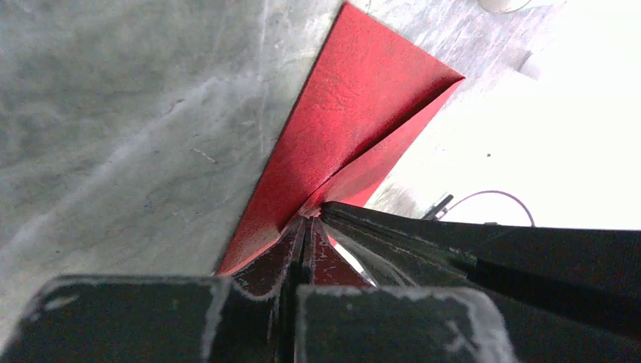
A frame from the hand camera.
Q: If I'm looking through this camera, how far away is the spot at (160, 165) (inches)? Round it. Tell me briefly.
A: The spot at (160, 165) lies at roughly 3 in from the camera.
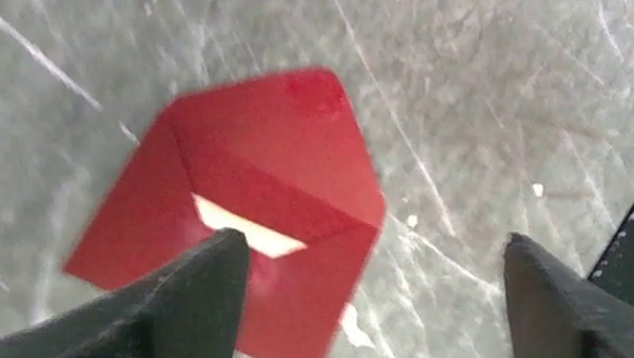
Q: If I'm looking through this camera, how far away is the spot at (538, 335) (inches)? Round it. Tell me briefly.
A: The spot at (538, 335) lies at roughly 4 in from the camera.
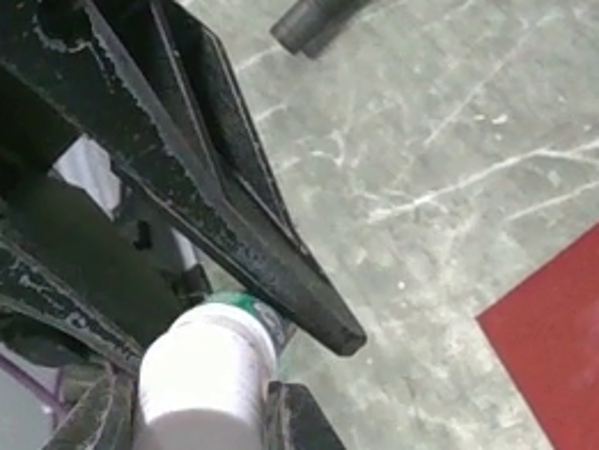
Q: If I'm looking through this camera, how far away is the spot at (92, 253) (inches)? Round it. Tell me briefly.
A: The spot at (92, 253) lies at roughly 7 in from the camera.
